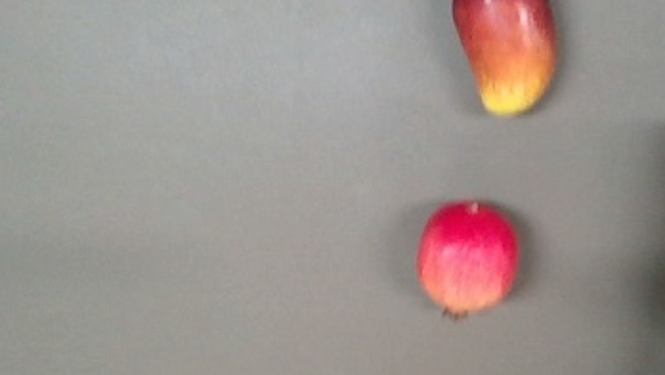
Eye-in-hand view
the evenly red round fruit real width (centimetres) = 7.3
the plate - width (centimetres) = not visible
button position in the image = button not found
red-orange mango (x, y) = (505, 22)
